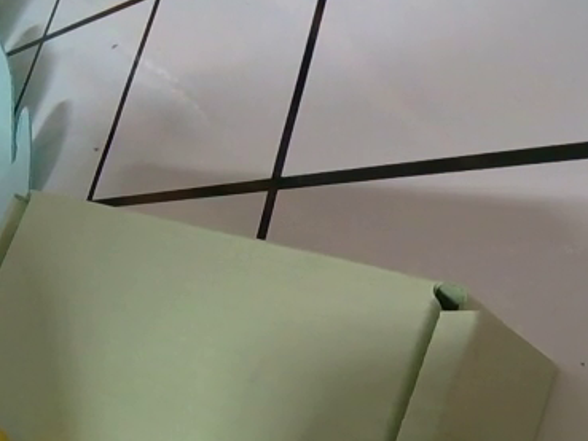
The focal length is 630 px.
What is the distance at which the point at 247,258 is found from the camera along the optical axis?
4.64 inches

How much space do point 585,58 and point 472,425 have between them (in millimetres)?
88

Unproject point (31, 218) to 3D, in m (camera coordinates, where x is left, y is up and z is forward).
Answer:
(0.070, 0.000, 0.179)

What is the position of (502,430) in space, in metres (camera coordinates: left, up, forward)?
(-0.034, -0.035, 0.098)

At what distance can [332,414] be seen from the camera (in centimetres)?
9.2

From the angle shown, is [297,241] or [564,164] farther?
[297,241]

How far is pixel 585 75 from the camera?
13.2 centimetres

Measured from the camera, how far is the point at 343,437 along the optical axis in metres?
0.09

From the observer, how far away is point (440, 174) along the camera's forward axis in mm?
147

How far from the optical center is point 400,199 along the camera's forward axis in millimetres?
152

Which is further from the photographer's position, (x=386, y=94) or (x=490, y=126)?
(x=386, y=94)

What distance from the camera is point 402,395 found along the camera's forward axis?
8.6 cm

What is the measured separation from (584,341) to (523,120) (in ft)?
0.17

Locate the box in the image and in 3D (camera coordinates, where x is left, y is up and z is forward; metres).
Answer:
(185, 346), at (0.020, -0.024, 0.119)

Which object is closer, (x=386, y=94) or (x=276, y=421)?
(x=276, y=421)

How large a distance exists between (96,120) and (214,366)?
0.19 meters

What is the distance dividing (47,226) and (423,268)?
0.10 metres

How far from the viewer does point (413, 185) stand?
15.1cm
